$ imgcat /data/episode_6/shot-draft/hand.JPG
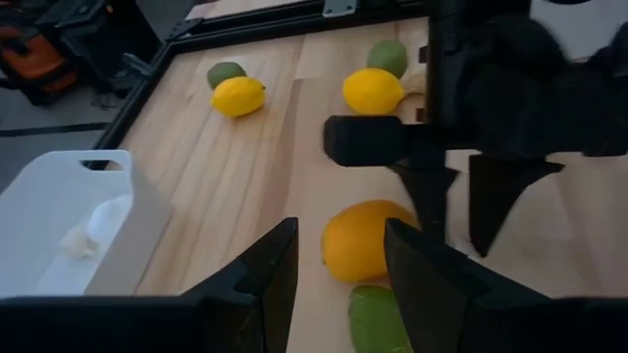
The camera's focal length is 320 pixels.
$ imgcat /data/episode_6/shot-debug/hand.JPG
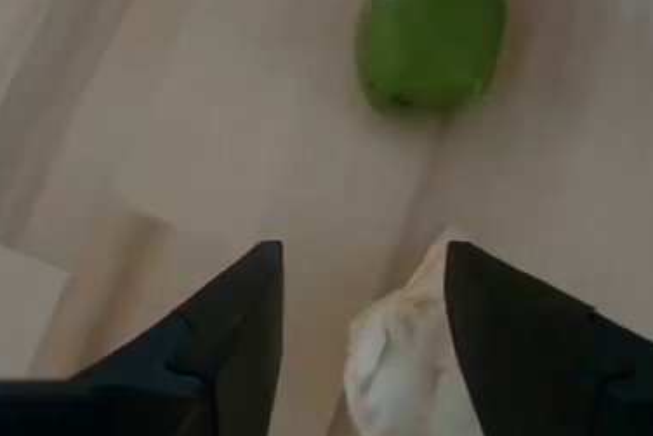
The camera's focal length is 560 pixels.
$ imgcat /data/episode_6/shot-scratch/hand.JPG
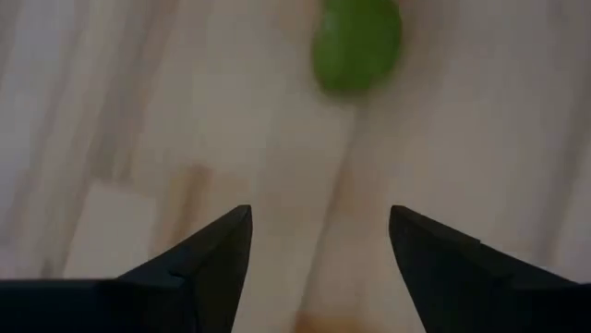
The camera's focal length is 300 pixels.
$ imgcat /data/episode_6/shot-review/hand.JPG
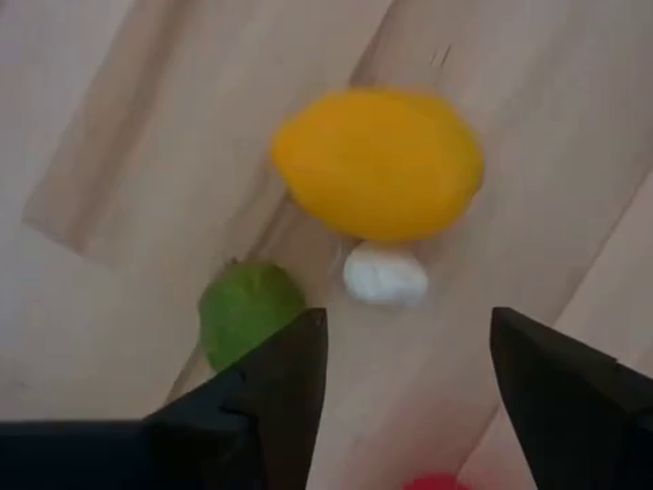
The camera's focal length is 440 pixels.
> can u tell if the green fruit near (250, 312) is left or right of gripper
left
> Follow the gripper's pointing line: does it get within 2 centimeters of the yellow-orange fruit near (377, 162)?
No.
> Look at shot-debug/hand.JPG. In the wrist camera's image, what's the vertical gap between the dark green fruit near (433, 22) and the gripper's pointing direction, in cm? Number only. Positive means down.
-4.2
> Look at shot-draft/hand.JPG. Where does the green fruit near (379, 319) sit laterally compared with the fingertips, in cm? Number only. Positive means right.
3.1
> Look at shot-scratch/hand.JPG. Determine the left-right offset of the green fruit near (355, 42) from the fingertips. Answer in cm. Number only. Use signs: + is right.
1.6
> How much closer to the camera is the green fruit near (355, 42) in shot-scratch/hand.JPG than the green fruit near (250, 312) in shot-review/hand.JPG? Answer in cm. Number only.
3.3
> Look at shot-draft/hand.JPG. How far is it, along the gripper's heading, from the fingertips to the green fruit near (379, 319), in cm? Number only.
6.8
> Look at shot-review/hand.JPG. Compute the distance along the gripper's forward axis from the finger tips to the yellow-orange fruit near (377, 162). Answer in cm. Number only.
5.8
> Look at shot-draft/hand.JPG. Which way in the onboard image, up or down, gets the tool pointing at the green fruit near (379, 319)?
down
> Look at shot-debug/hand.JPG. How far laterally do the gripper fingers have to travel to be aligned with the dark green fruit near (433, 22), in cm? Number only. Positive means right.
2.0
